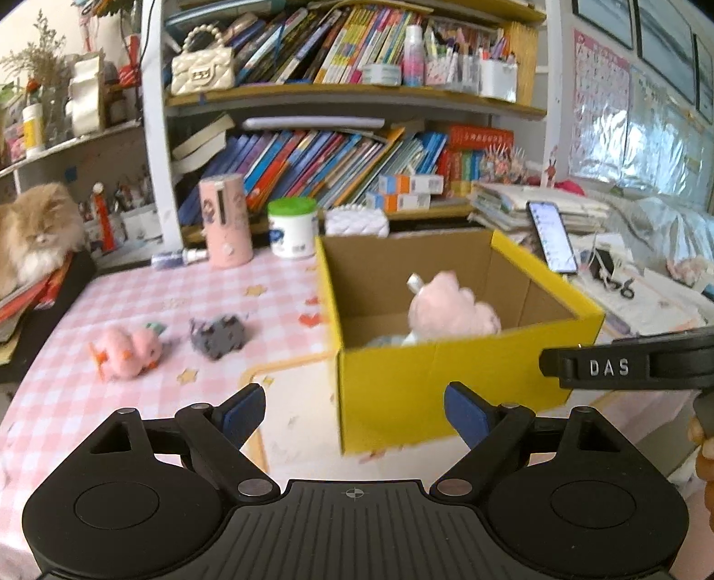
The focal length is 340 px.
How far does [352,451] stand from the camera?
262 mm

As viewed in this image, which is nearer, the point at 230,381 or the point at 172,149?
the point at 230,381

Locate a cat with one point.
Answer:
(32,233)

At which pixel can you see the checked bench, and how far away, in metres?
[127,301], 0.488 metres

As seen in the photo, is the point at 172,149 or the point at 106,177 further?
the point at 106,177

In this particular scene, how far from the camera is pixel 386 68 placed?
0.579 metres

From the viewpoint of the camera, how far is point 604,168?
1.225m

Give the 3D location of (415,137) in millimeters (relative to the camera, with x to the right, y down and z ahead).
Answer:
(148, -387, 796)

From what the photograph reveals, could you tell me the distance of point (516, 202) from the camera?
60.6 centimetres

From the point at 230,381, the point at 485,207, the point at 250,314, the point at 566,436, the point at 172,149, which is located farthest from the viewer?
the point at 485,207

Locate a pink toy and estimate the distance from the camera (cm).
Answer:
[127, 351], 31.2 cm

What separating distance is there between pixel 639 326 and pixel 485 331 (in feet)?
1.016

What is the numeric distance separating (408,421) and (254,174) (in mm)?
612

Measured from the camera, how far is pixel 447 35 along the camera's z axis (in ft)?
1.951

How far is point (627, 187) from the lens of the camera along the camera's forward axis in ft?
4.220

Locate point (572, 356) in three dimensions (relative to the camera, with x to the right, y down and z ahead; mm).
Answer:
(113, 33, 150)

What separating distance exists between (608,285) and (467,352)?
0.479 m

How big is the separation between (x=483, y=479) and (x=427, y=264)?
0.377 meters

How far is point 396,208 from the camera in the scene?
75.5 centimetres

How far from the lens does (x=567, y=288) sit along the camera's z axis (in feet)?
0.952
